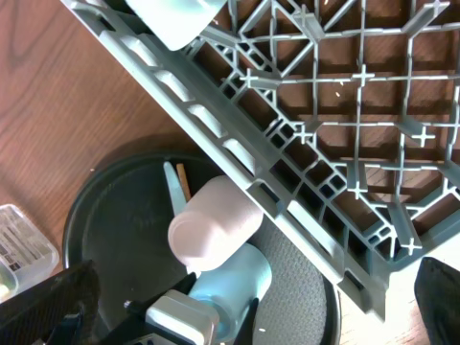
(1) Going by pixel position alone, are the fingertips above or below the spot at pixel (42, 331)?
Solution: above
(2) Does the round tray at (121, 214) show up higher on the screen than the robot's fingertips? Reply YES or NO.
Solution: YES
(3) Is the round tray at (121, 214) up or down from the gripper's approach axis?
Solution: down
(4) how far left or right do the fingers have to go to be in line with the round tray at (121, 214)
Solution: 17.4 cm left
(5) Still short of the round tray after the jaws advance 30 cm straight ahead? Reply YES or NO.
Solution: NO
